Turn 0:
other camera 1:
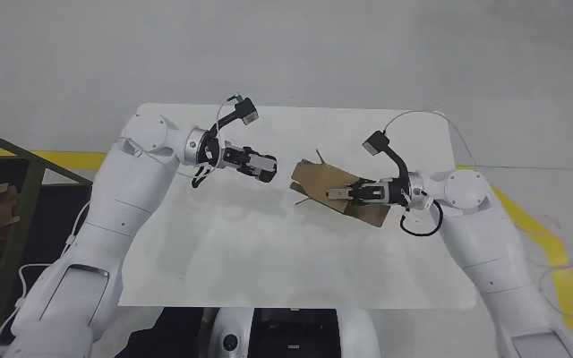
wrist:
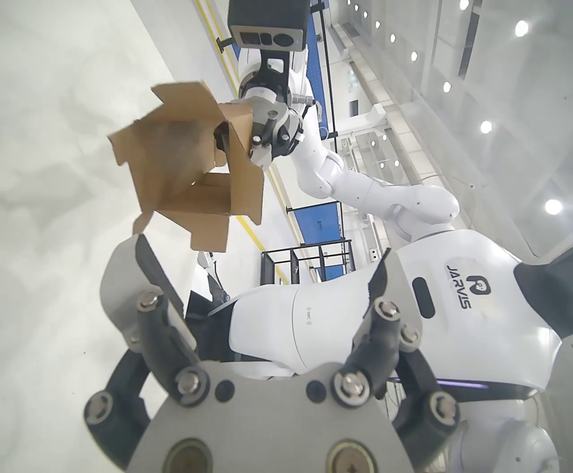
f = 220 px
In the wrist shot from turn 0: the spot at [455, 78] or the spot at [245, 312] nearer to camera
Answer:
spot at [245, 312]
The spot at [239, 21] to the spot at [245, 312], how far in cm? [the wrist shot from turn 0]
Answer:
55.2
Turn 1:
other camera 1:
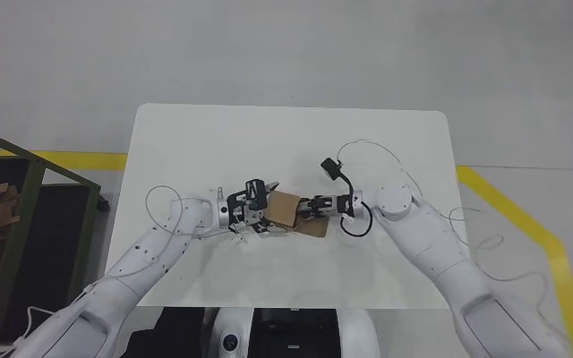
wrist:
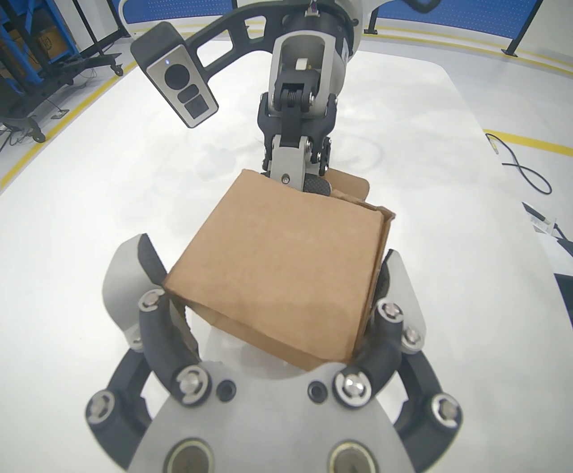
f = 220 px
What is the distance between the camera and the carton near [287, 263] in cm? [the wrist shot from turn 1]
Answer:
9.3
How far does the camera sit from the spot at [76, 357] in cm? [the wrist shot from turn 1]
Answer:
14.2
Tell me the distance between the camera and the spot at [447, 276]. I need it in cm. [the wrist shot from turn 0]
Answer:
33.2
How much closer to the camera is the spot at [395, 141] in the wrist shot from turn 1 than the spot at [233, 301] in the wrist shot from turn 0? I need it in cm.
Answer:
45.0
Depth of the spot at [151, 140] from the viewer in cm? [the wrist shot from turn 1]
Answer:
26.9
